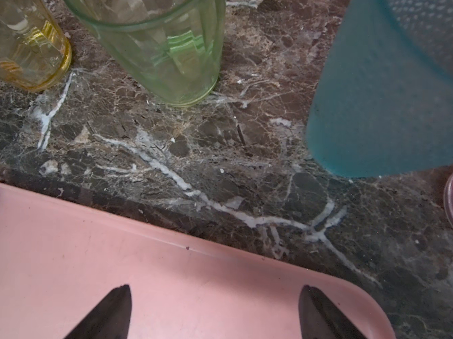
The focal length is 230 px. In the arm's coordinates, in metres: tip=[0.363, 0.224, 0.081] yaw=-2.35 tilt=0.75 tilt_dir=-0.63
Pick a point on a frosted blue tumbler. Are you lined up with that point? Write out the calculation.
Frosted blue tumbler: pixel (430, 90)
Spot straight below the gripper: (223, 276)
Offset right in the image: about 0.064 m
Offset up in the image: about 0.058 m
Image right, in the arm's axes = (cos(yaw), sin(yaw)) = (cos(-2.35), sin(-2.35)) = (-0.703, -0.711)
Image up, in the arm's axes = (-sin(yaw), cos(yaw)) = (0.711, -0.703)
Move = offset right * image right + offset up * image up = 0.064 * (-0.703, -0.711) + 0.058 * (0.711, -0.703) = (-0.004, -0.086) m
New position = tip + move = (0.363, 0.224) + (-0.004, -0.086) = (0.359, 0.138) m
Length of the move = sqrt((-0.004)^2 + (-0.086)^2) = 0.086 m
Lined up (within 0.02 m)? 0.086 >= 0.02, so no
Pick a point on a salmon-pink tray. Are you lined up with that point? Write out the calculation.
Salmon-pink tray: pixel (214, 297)
Spot straight below the gripper: (223, 276)
Offset right in the image: about -0.006 m
Offset up in the image: about -0.012 m
Image right, in the arm's axes = (cos(yaw), sin(yaw)) = (cos(-2.35), sin(-2.35)) = (-0.703, -0.711)
Image up, in the arm's axes = (-sin(yaw), cos(yaw)) = (0.711, -0.703)
Move = offset right * image right + offset up * image up = -0.006 * (-0.703, -0.711) + (-0.012) * (0.711, -0.703) = (-0.004, 0.013) m
New position = tip + move = (0.363, 0.224) + (-0.004, 0.013) = (0.359, 0.237) m
Length of the move = sqrt((-0.004)^2 + 0.013^2) = 0.014 m
Lined up (within 0.02 m)? 0.014 < 0.02, so yes
